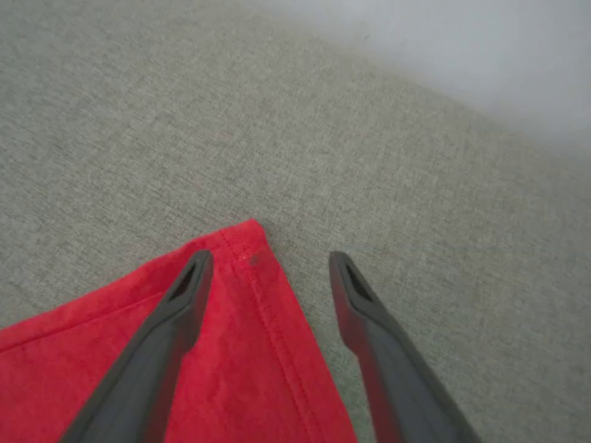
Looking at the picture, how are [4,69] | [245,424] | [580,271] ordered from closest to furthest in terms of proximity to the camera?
[245,424], [4,69], [580,271]

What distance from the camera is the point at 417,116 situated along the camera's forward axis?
19.6 centimetres

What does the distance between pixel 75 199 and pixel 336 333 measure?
0.438 ft

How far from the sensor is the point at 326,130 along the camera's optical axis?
0.175 m

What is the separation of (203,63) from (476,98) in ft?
0.882

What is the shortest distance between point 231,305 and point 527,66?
1.007 ft

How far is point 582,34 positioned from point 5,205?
0.377 m

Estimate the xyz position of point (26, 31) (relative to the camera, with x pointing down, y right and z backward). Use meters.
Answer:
(-0.114, -0.160, -0.161)

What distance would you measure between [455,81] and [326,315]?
0.281 metres

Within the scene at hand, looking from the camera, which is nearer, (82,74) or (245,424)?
(245,424)

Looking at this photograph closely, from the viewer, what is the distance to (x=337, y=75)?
7.73 inches

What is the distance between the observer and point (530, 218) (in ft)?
0.599

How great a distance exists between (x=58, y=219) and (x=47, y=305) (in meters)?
0.038

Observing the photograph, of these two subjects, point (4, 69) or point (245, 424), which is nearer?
point (245, 424)

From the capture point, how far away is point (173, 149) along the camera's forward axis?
151 millimetres

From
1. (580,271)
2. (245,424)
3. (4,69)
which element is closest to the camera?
(245,424)

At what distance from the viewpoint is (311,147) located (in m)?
0.168

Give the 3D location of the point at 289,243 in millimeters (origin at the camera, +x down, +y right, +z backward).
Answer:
(10, -3, -146)

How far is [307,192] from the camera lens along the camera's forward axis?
15.7 centimetres

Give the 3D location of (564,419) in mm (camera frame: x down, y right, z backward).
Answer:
(93, 127, -146)

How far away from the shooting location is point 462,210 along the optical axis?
17.4 centimetres

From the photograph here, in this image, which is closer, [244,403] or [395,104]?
[244,403]

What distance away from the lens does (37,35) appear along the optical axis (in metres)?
0.162
